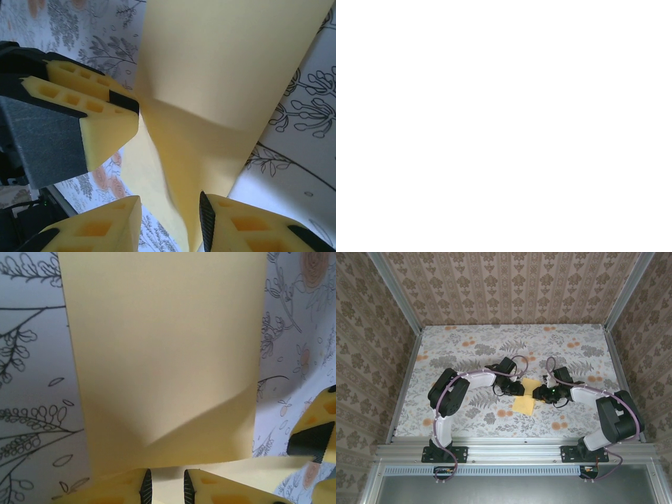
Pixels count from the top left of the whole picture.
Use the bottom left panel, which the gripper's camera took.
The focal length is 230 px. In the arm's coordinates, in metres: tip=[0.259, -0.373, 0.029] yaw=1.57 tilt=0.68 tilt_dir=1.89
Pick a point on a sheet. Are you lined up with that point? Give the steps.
Sheet: pixel (167, 352)
Where the gripper would land if lowered straight down: (151, 466)
Gap right in the picture ≈ 0.009 m
Gap up in the picture ≈ 0.049 m
Picture right, in the arm's axes = (cos(yaw), sin(yaw)) = (cos(1.57), sin(1.57)) = (0.001, 1.000)
Picture up, in the arm's axes = (-sin(yaw), cos(yaw)) = (-1.000, 0.001)
Move = gap right × picture right + gap up × picture up = 0.009 × (0.001, 1.000) + 0.049 × (-1.000, 0.001) = (-0.049, 0.009) m
Goal = tip + move = (0.259, -0.373) + (-0.049, 0.009) = (0.210, -0.364) m
Distance to move = √((-0.049)² + 0.009²) = 0.050 m
Lined up (within 0.02 m)? 0.050 ≥ 0.02, so no
